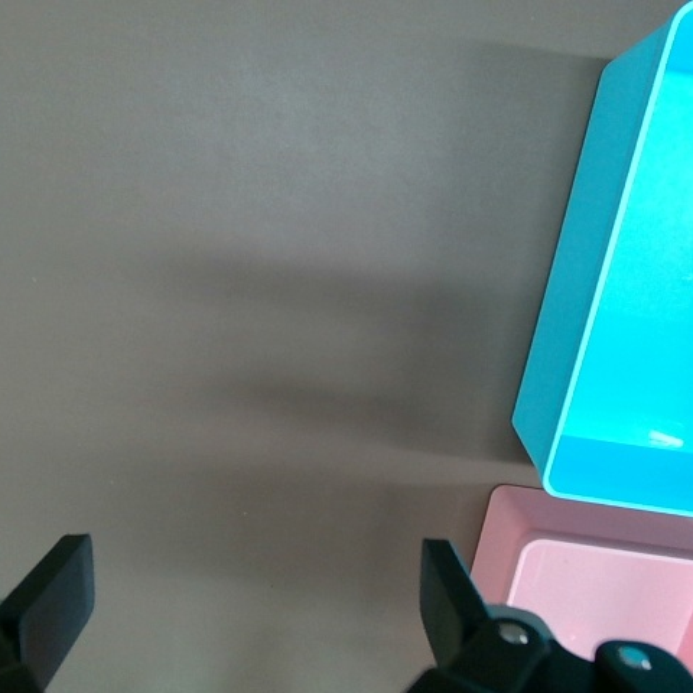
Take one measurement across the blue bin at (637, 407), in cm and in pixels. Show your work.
Actual size: about 31.5 cm
Opposite edges: (635, 46), (635, 507)
Size in pixels = 507 - 46 = 461 px
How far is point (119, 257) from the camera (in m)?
0.46
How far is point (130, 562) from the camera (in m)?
0.54
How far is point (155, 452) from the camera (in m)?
0.51
